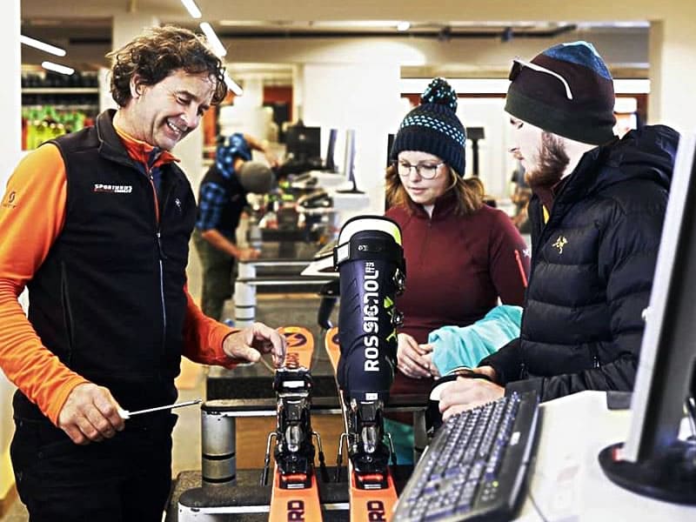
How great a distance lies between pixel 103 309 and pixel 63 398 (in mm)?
248

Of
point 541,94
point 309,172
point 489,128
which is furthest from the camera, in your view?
point 309,172

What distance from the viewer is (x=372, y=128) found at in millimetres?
4613

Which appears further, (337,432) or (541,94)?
(337,432)

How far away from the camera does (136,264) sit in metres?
1.85

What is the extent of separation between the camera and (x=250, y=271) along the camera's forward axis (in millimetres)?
4789

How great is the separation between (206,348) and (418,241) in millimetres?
696

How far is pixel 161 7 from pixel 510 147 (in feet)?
22.2

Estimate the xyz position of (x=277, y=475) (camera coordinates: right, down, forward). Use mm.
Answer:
(-104, 314, 1393)

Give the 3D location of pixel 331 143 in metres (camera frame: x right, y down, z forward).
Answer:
(-0.10, -0.73, 5.91)

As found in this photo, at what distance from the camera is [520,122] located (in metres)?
1.67

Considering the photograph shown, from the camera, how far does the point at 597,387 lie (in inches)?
53.6

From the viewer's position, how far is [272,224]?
7469 millimetres

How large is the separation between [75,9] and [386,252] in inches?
285

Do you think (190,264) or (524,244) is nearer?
(524,244)

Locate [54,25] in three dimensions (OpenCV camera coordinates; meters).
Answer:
(-3.31, -2.66, 10.74)

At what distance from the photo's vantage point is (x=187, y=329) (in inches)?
83.5

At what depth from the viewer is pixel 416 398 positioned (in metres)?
1.78

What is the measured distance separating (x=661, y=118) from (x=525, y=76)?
673cm

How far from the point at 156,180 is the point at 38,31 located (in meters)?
8.39

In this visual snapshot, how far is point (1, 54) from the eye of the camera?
12.5ft

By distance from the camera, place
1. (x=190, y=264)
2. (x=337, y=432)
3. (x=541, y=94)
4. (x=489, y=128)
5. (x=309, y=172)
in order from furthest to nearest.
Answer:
(x=190, y=264), (x=309, y=172), (x=489, y=128), (x=337, y=432), (x=541, y=94)

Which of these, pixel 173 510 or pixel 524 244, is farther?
pixel 524 244
